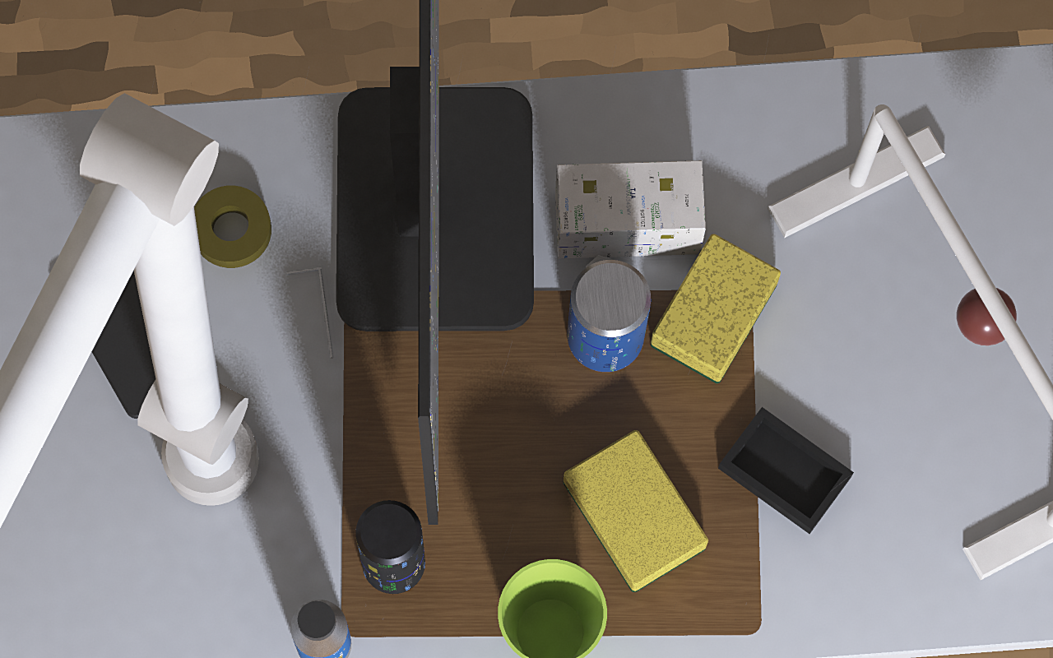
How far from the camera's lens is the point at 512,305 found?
2.576 metres

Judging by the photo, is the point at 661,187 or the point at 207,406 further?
the point at 661,187

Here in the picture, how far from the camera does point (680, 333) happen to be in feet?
8.338

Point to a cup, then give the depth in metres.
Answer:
(552, 611), 2.511 metres

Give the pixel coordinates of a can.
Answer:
(391,546)

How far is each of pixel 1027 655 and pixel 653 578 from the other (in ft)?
3.307

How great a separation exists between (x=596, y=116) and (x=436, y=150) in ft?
0.888

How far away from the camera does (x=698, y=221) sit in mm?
2532

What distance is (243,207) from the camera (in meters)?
2.589

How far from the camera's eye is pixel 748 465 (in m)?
2.548

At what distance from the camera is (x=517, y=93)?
8.621 ft

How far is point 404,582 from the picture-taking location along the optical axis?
247.6 cm

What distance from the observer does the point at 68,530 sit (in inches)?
99.64

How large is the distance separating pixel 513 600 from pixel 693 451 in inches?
8.46

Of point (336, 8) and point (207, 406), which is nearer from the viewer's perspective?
point (207, 406)

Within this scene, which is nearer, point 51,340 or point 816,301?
point 51,340

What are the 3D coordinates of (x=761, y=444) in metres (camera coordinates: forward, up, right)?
(2.553, -0.098, 0.200)

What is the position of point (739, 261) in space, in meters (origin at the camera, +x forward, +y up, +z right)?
(2.559, 0.058, 0.182)

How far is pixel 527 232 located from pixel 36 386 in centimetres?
77.3
